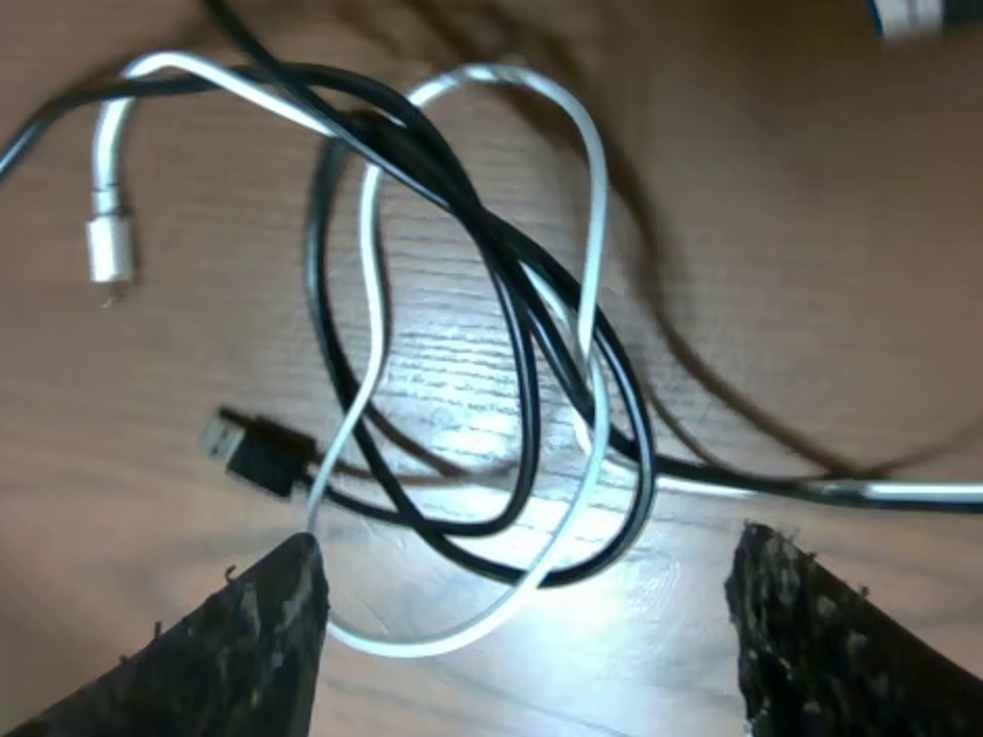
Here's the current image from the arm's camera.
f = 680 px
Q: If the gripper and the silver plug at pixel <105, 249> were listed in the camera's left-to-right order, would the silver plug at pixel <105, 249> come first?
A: Yes
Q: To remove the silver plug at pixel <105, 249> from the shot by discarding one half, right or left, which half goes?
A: Left
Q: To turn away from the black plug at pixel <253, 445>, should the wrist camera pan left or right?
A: Right
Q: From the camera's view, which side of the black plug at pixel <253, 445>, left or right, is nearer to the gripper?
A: Right
